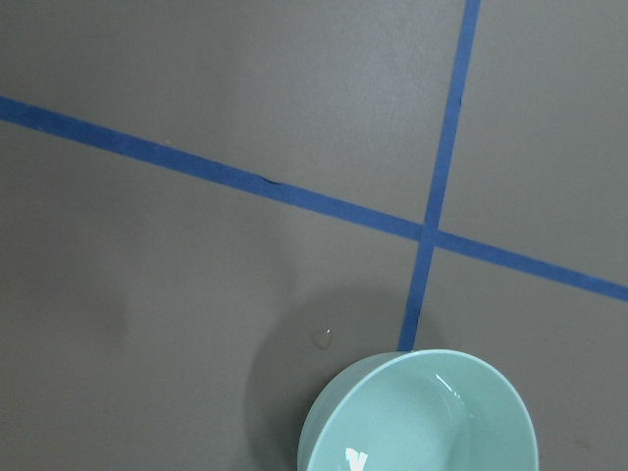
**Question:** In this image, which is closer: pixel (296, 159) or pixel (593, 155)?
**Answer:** Closer: pixel (296, 159)

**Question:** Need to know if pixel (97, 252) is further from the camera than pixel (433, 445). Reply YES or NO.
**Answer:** NO

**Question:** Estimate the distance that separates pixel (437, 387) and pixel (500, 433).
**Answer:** The distance is about 3.8 centimetres.

